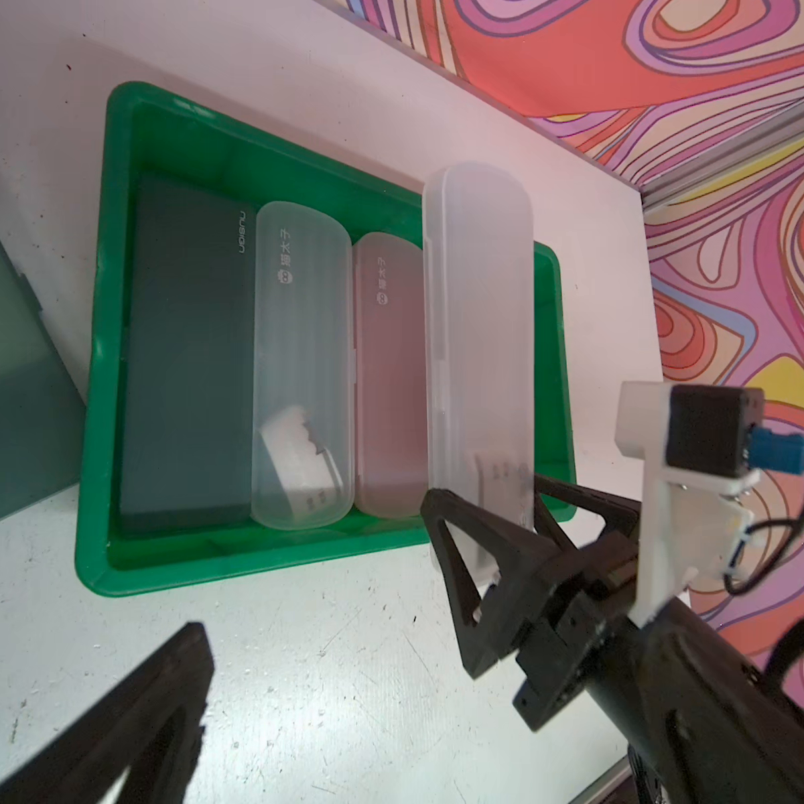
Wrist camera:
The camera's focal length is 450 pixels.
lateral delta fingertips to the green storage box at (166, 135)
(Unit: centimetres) Maybe 14.9 centimetres to the left.
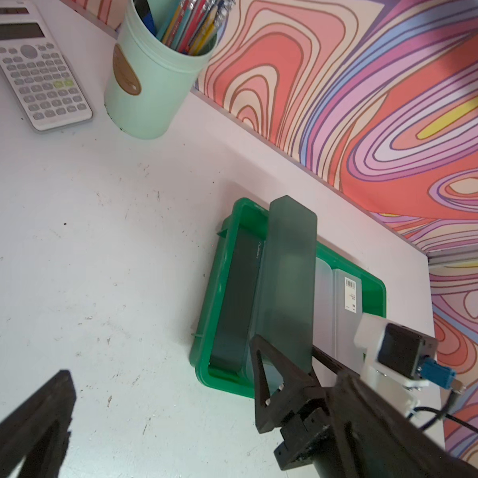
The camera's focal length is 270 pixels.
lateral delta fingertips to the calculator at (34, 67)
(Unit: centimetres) Maybe 21.7 centimetres to the left.
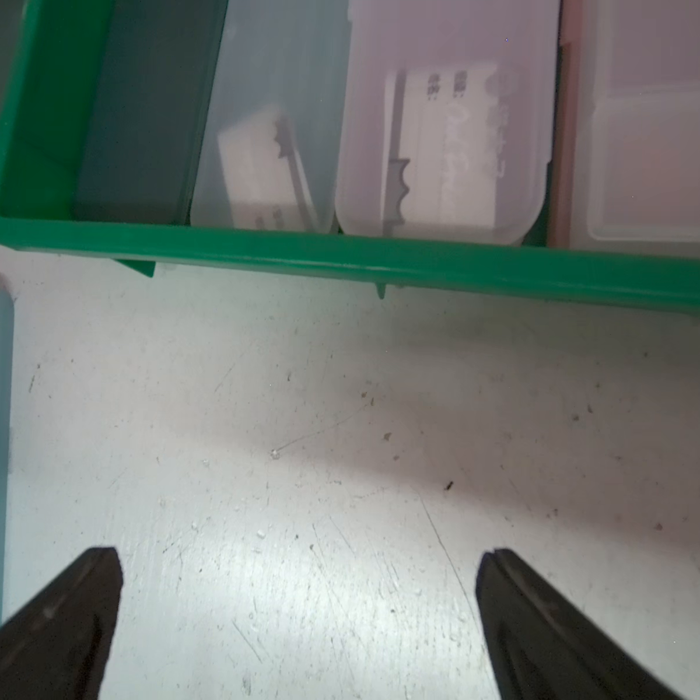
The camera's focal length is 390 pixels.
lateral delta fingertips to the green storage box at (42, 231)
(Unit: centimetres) Maybe 11.8 centimetres to the left.
